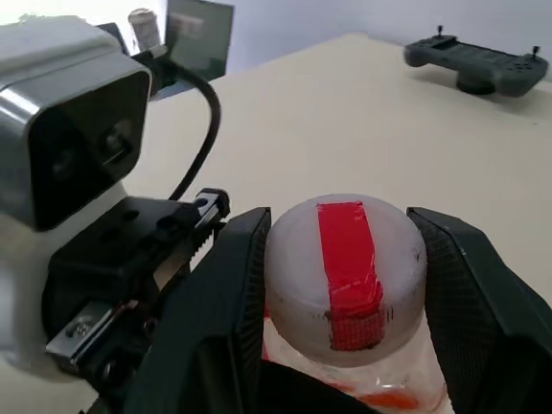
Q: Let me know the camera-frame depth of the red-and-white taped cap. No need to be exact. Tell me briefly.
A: Roughly 3 inches.
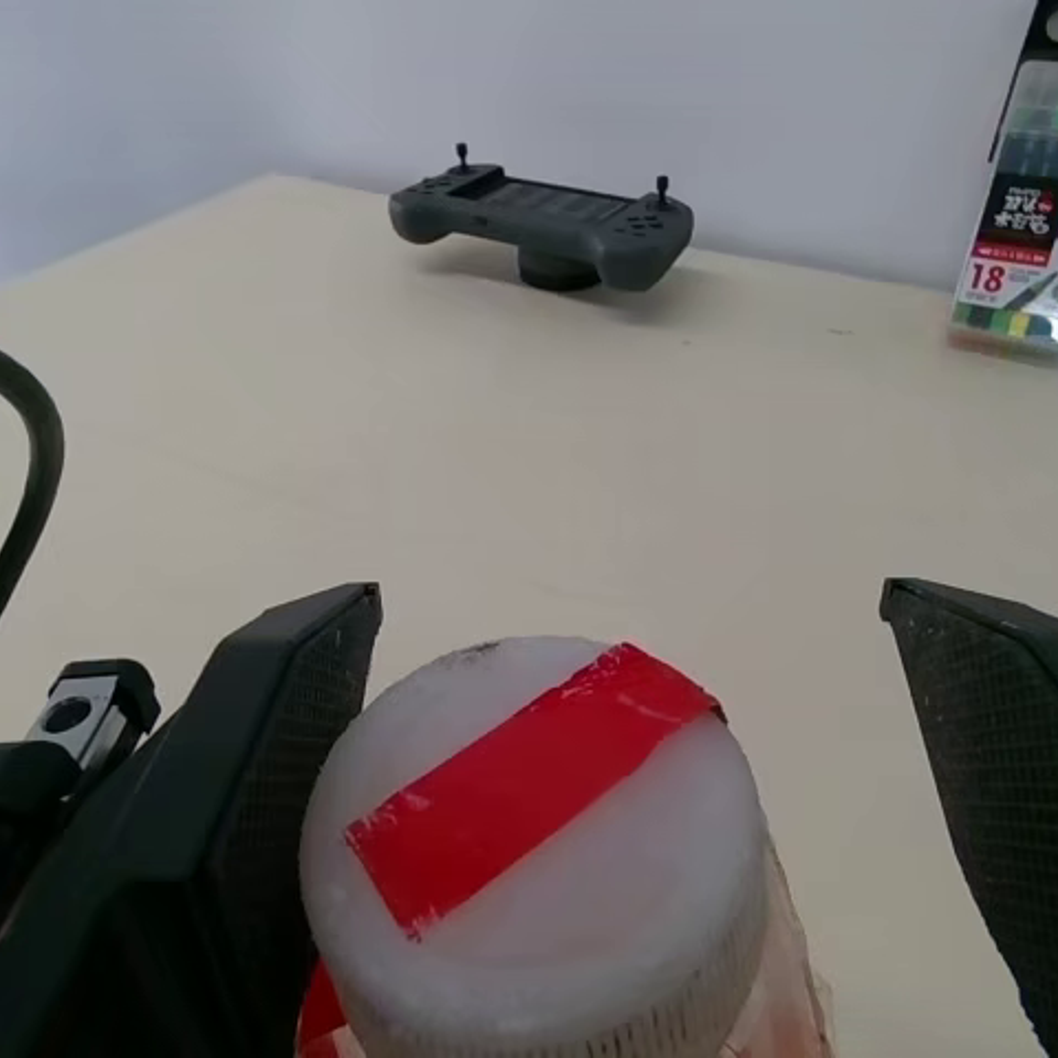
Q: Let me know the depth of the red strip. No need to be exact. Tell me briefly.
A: Roughly 3 inches.
